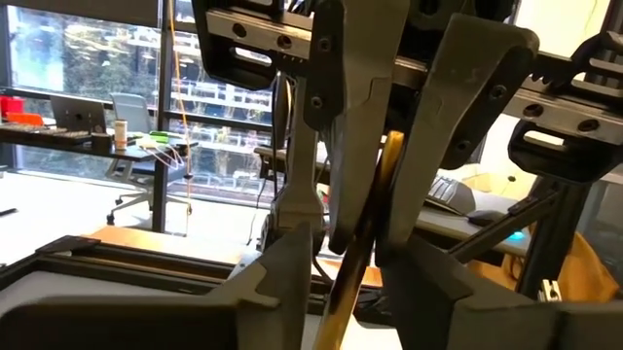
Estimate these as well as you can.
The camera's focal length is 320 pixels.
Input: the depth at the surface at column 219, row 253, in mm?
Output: 562 mm
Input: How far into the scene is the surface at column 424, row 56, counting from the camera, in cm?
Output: 12.0 cm
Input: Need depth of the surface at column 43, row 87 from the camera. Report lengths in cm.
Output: 302.0 cm
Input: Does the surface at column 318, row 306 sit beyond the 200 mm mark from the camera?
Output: yep
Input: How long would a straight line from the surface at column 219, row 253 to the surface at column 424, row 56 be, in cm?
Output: 52.2 cm
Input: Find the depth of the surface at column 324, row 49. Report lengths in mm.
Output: 112 mm
